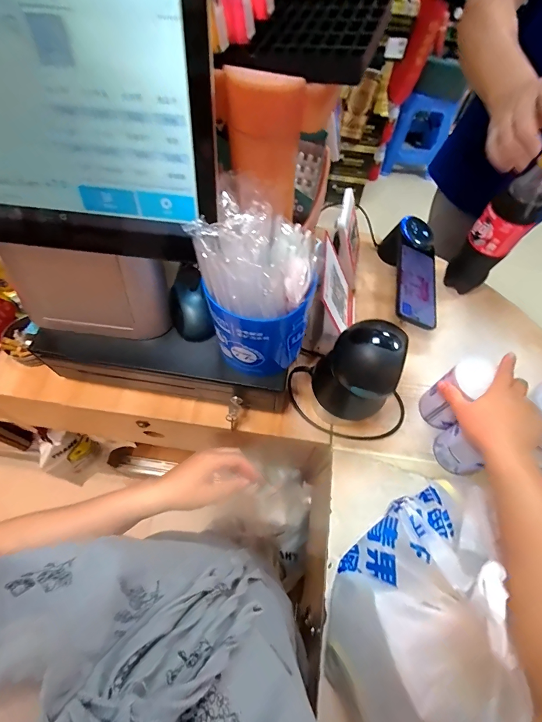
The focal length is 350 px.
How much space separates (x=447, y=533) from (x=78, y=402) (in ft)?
1.72

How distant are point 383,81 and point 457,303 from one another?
1435 millimetres

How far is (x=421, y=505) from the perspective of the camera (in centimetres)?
41.8

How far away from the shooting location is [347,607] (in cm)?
38.6

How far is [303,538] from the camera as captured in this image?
2.335 ft

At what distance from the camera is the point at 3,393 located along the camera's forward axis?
54.4 cm

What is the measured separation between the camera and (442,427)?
1.695 feet

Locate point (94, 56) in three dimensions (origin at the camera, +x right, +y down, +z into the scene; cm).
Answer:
(-12.3, -21.2, 24.2)

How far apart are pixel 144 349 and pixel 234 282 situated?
0.761 ft

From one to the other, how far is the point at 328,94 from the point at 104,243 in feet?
0.78

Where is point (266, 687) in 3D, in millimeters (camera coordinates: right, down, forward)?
(-3, 210, 228)

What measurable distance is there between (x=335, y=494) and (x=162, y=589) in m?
0.29

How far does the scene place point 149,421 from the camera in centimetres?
56.0

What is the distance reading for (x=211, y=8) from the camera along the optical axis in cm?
22.6

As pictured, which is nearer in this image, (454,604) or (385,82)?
(454,604)

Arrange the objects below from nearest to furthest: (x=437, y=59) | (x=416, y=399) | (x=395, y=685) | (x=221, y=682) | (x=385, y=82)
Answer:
1. (x=221, y=682)
2. (x=395, y=685)
3. (x=416, y=399)
4. (x=385, y=82)
5. (x=437, y=59)

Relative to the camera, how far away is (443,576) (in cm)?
34.2

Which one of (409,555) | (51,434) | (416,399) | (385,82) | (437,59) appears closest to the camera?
(409,555)

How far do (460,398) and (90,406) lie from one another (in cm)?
51.6

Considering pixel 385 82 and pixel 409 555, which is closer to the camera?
pixel 409 555

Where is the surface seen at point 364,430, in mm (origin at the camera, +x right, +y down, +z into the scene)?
(142, 105, 533)

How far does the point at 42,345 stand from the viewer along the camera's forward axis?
48.4cm

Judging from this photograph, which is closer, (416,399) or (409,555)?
(409,555)
